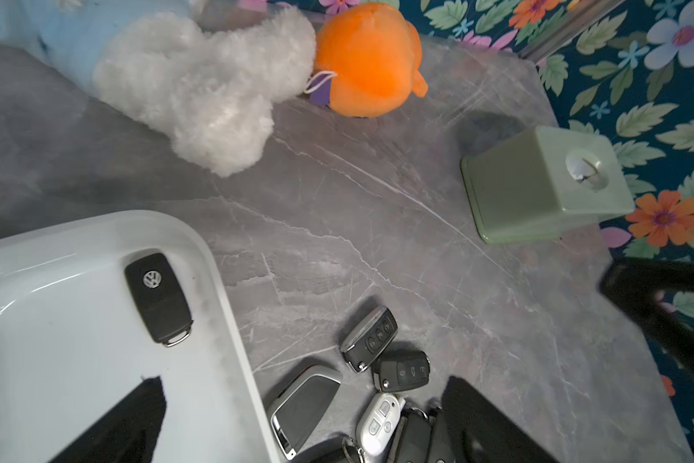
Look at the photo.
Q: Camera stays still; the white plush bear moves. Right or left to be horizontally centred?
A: right
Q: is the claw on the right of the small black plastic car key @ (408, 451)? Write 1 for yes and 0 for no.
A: 0
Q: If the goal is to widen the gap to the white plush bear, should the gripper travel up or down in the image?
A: down
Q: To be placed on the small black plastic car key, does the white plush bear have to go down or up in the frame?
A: down
